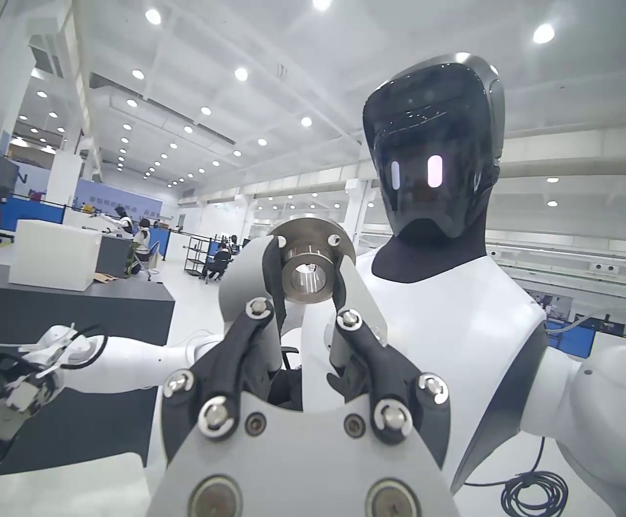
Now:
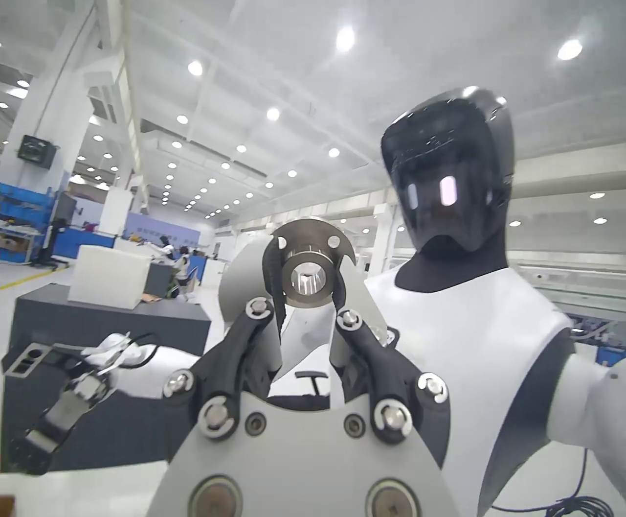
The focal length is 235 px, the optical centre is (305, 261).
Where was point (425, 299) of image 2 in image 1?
[406, 289]
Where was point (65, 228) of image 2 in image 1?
[7, 198]
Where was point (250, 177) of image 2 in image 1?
[216, 144]
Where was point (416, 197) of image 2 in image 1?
[399, 176]
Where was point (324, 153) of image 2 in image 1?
[297, 121]
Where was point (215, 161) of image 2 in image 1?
[176, 123]
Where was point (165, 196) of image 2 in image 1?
[120, 161]
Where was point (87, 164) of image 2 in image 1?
[29, 125]
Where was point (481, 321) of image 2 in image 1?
[463, 313]
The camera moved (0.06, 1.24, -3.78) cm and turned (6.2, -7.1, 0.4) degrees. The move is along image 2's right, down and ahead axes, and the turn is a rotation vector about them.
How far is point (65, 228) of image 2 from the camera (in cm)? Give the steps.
In image 1: (7, 198)
Lens distortion: too large to triangulate
Depth by eye ~ 515.5 cm
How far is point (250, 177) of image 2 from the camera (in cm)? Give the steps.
In image 1: (216, 144)
Lens distortion: small
Without the rotation = (216, 144) rotated by (-6.2, 7.1, -0.4) degrees = (250, 178)
Disparity in y = 178 - 177 = 1 px, too small to triangulate
Depth by eye ~ 742.8 cm
